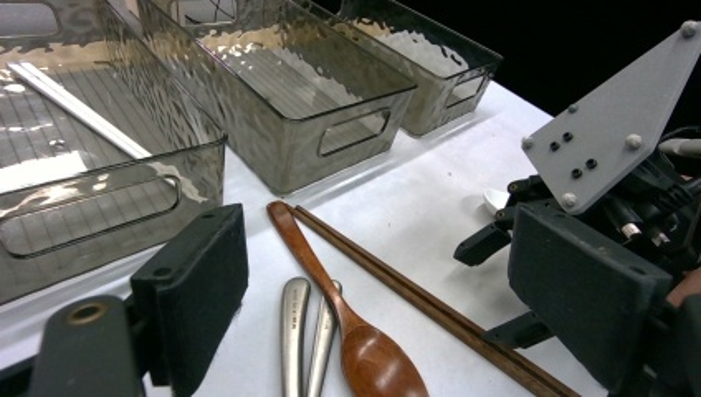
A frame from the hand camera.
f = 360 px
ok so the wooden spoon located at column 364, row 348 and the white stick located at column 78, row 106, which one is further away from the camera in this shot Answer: The white stick, by depth.
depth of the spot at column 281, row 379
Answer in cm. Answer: I'd estimate 19.7 cm.
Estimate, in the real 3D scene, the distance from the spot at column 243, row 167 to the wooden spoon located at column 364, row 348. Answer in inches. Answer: Somewhere around 7.3 in.
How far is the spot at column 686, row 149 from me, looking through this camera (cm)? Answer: About 17.7 cm from the camera.
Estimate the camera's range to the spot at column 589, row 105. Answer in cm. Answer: It's roughly 17.1 cm from the lens.
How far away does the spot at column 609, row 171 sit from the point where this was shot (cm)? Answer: Roughly 15.3 cm.
